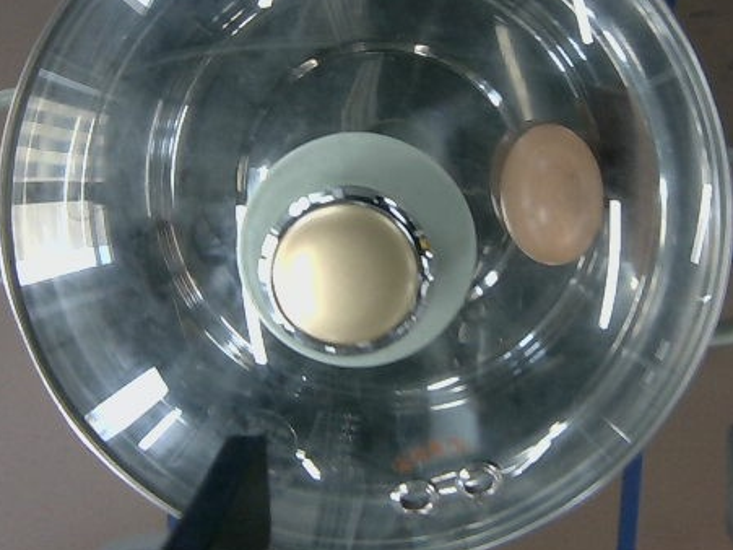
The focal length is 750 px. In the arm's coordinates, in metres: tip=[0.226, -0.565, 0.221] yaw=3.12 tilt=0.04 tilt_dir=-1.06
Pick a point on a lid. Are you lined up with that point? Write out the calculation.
Lid: pixel (342, 275)
Going straight down, the gripper lands at: (472, 287)
Gap right in the image ≈ -0.035 m
Gap up in the image ≈ 0.032 m
Image right, in the arm's axes = (cos(yaw), sin(yaw)) = (cos(3.12), sin(3.12)) = (-1.000, 0.022)
Image up, in the arm's axes = (-sin(yaw), cos(yaw)) = (-0.022, -1.000)
Move = gap right × image right + gap up × image up = -0.035 × (-1.000, 0.022) + 0.032 × (-0.022, -1.000) = (0.034, -0.033) m
Target = tip + move = (0.226, -0.565) + (0.034, -0.033) = (0.260, -0.598) m
Distance to move = √(0.034² + (-0.033)²) = 0.047 m
Lined up (within 0.02 m)? 0.047 ≥ 0.02, so no
